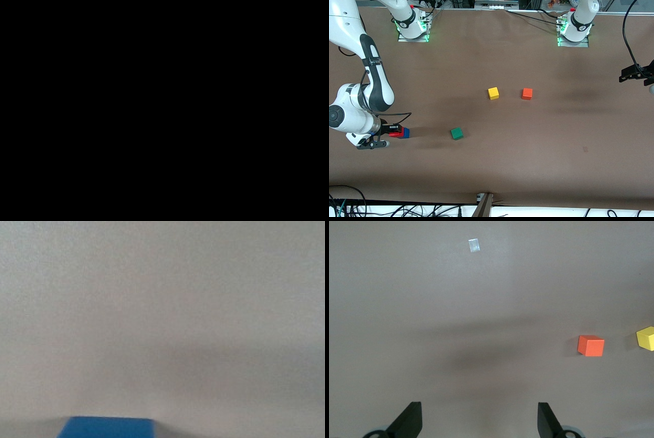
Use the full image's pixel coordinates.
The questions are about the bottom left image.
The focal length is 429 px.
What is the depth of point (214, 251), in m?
0.226
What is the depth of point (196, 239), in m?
0.225
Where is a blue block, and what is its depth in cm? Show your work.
Position in the image: (104, 434)
Endpoints: (59, 434), (154, 434)
Apparent size = 154 - 59 = 95 px
Real size ≈ 4.7 cm
Distance = focal length * real size / apparent size = 429 * 4.7 / 95 = 21.2 cm
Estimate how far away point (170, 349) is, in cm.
23.6
